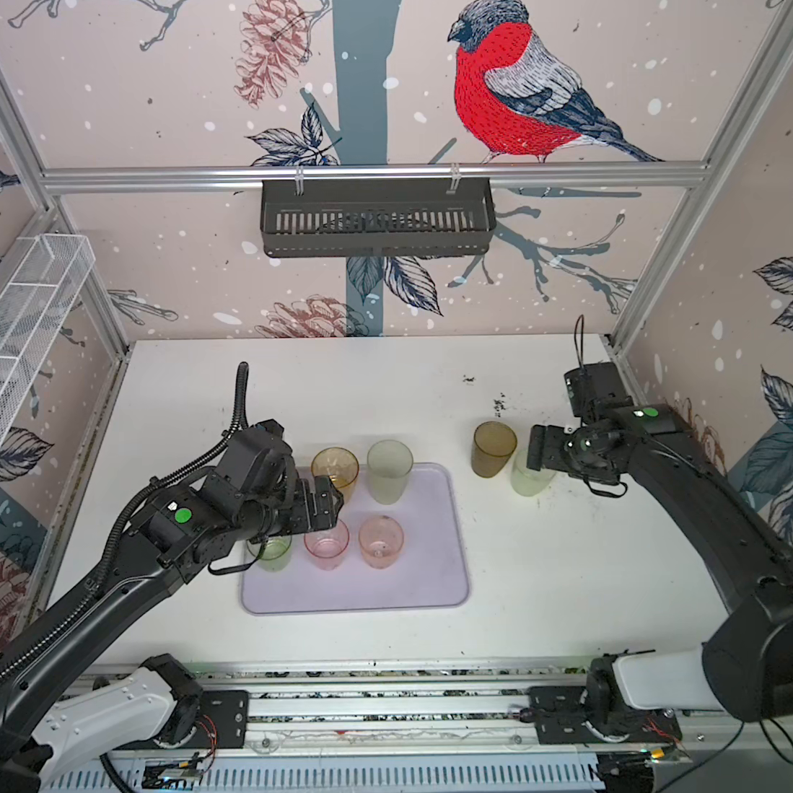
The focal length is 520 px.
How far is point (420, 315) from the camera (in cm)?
122.5
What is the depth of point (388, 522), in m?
0.854
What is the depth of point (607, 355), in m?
1.204
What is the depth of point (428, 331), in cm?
125.5
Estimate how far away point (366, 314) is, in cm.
121.7
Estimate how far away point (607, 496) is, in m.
0.671
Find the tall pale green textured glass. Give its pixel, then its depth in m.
(387, 474), 0.935 m
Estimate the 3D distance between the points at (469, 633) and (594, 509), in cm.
33.3
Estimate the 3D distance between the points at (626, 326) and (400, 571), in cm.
79.0
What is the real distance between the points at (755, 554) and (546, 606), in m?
0.450
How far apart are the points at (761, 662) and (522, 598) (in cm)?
45.3
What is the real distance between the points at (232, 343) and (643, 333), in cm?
94.5
